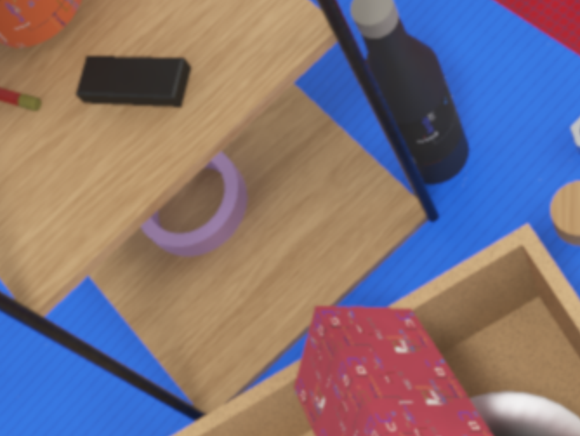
farther from viewpoint the block at (134, 80) vs pixel (492, 353): pixel (492, 353)
larger camera distance pixel (226, 14) or pixel (237, 323): pixel (237, 323)
distance from camera to pixel (198, 127) (centimeters): 68.7
